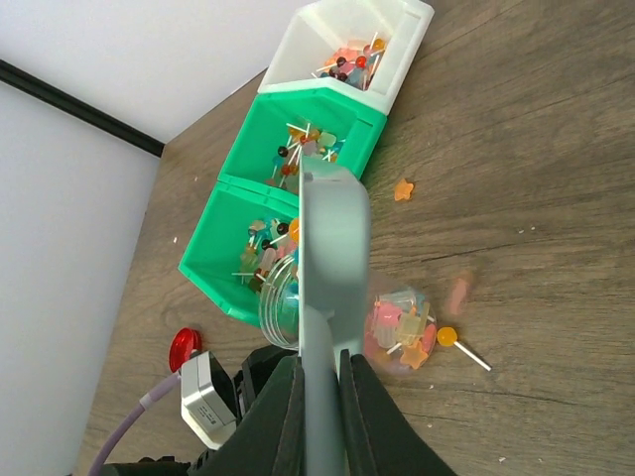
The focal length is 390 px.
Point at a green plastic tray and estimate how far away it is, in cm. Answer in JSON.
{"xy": [219, 240], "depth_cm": 48.9}
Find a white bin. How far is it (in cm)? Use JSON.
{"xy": [324, 25], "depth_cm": 48.2}
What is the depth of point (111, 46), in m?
0.70
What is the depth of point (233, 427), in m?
0.28
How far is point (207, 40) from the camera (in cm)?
66.6
